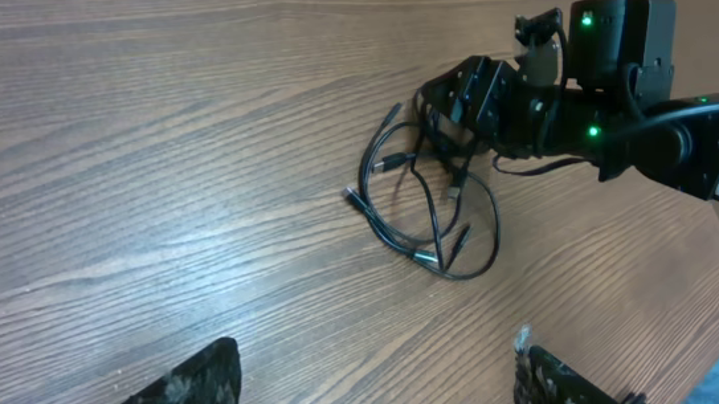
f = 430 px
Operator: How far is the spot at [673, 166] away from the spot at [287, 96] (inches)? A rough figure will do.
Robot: Best guess: 14 inches.
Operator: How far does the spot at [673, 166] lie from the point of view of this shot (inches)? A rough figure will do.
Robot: The depth is 11 inches.
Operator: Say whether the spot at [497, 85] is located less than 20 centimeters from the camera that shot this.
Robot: no
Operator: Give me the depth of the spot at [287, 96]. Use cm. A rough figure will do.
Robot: Its depth is about 46 centimeters.
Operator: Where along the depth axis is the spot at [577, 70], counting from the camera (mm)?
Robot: Around 331 millimeters.
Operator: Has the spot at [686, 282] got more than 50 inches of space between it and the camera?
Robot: no
